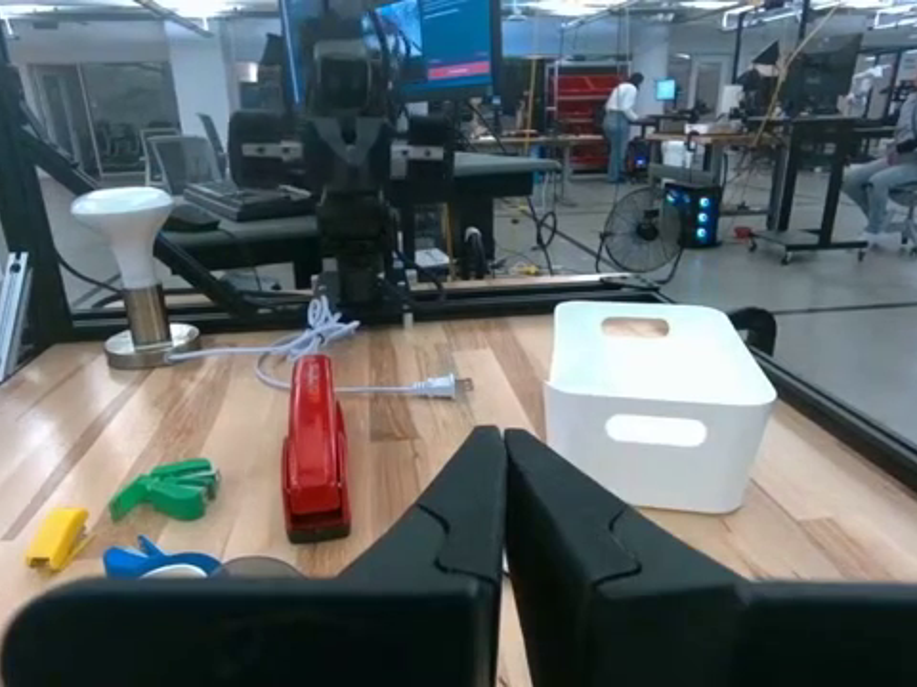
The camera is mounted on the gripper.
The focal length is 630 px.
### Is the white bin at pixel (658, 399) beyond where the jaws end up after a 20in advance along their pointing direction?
No.

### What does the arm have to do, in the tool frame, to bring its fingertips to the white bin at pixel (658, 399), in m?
Right 0.117m; down 0.105m; forward 0.248m.

